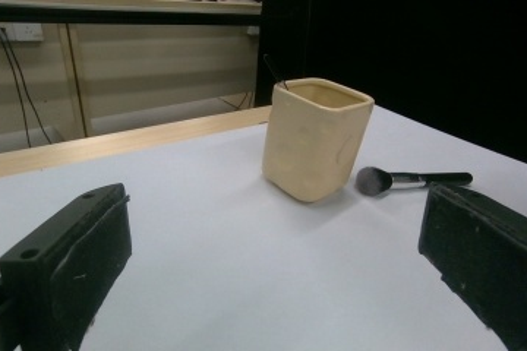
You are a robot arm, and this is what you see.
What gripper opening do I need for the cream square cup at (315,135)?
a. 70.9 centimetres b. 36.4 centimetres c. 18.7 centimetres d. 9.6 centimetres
d
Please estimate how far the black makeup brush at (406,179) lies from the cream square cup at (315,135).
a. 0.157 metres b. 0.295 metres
a
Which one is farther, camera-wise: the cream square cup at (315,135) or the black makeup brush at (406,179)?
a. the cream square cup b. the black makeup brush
b
